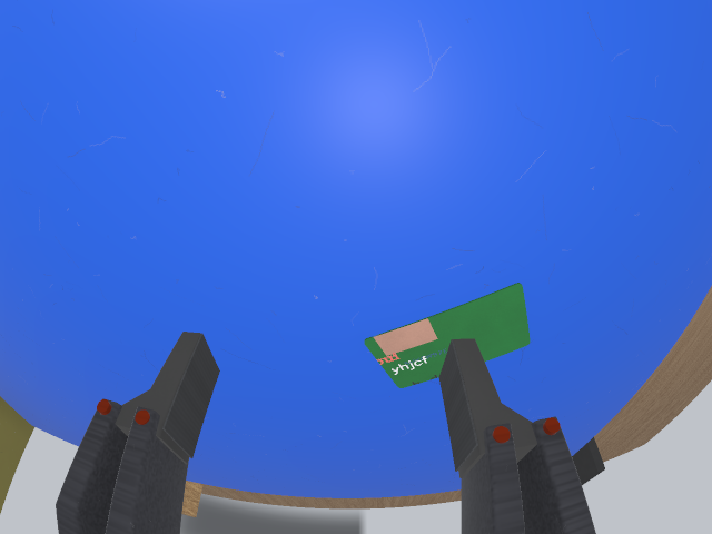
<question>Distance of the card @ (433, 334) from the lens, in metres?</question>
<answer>approx. 0.162 metres</answer>
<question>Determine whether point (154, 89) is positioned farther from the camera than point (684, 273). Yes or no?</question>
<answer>no</answer>
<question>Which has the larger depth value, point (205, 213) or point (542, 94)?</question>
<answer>point (205, 213)</answer>
